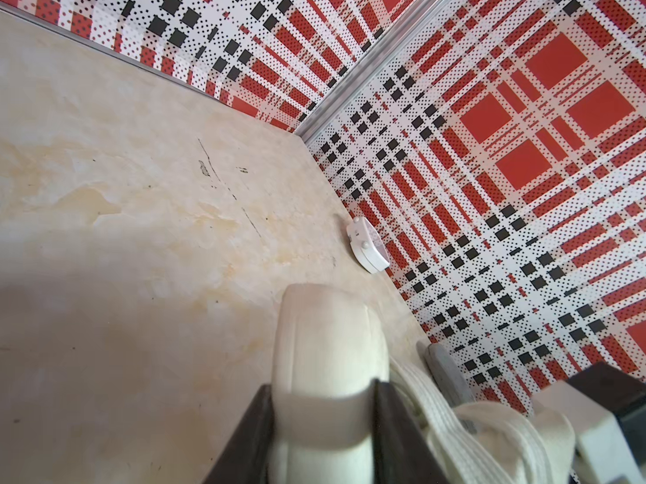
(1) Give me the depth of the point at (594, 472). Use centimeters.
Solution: Somewhere near 14.6 centimeters.
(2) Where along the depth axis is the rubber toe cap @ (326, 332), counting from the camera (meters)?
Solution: Roughly 0.088 meters.
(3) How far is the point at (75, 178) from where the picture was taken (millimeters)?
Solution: Approximately 225 millimeters.
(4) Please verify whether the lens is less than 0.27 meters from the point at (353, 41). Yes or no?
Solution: no
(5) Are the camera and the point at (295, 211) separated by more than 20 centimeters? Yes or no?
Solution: yes
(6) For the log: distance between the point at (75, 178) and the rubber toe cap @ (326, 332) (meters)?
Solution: approx 0.245 meters
